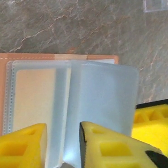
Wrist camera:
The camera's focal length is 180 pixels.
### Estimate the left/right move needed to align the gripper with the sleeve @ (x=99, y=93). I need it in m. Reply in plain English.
Around 0.028 meters right.

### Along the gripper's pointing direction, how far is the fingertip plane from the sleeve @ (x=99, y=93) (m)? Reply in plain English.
0.046 meters along the approach axis.

